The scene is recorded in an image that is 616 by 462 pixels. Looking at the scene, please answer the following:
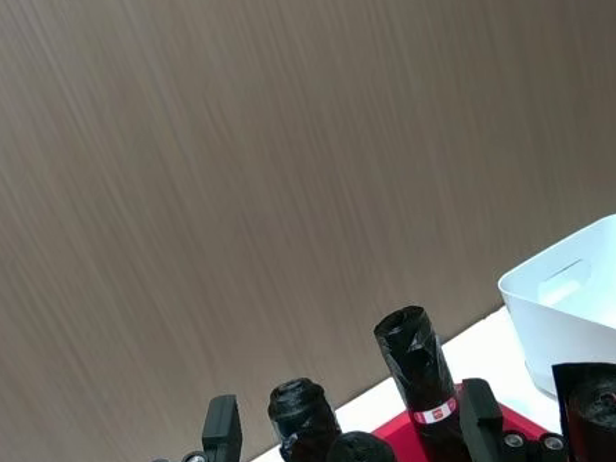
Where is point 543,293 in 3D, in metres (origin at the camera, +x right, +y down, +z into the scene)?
(0.237, 0.063, 0.540)

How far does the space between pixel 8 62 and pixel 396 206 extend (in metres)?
0.40

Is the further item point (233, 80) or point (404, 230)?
point (404, 230)

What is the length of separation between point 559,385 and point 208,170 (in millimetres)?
357

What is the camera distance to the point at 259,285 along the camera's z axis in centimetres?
55.8

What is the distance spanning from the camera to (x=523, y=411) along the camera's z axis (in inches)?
20.09

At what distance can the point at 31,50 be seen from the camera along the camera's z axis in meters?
0.45

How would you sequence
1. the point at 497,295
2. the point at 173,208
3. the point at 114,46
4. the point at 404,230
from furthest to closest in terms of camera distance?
the point at 497,295, the point at 404,230, the point at 173,208, the point at 114,46

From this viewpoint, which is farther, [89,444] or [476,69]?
[476,69]

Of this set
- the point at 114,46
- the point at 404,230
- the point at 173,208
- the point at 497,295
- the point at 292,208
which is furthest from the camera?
the point at 497,295

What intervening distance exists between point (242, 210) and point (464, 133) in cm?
28.1

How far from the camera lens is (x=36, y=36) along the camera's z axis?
0.45 meters

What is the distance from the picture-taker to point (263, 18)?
52.3 cm

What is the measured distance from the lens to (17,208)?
0.46 m

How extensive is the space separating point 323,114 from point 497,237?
0.28 meters

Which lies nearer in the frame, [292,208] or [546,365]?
[546,365]

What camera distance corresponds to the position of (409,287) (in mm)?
633

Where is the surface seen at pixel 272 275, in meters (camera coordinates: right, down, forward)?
(-0.036, 0.046, 0.563)

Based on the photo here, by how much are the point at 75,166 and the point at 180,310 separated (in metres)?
0.16

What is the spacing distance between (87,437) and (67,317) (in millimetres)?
117

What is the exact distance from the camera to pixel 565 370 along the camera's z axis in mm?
290

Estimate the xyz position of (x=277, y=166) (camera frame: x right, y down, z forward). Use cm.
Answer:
(-3.0, -6.5, 55.0)

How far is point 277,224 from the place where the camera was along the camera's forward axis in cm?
55.8
